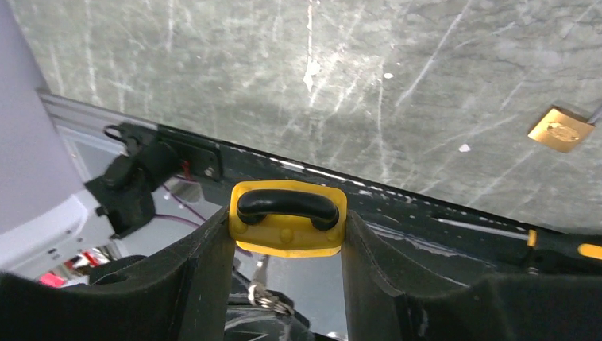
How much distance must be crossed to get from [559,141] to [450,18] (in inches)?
5.57

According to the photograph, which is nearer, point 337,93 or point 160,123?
point 337,93

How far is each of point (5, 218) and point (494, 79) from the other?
806 mm

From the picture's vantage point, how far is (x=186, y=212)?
2.086ft

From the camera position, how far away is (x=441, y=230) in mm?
415

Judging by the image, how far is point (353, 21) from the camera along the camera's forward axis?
323 millimetres

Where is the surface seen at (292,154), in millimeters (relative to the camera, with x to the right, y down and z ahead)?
(-11, -21, 450)

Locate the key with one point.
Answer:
(261, 293)

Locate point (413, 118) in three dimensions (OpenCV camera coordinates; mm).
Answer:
(115, -53, 352)

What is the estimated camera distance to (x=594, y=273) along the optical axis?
347 mm

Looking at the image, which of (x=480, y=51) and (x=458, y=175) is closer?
(x=480, y=51)

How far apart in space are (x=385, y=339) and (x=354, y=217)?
6.4cm

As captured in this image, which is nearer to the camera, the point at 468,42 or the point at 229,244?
the point at 229,244

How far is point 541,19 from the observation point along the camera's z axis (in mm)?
262

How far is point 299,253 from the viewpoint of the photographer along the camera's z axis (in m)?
0.129

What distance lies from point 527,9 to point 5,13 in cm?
71.1

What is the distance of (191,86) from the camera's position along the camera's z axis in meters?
0.459

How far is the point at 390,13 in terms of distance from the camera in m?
0.305
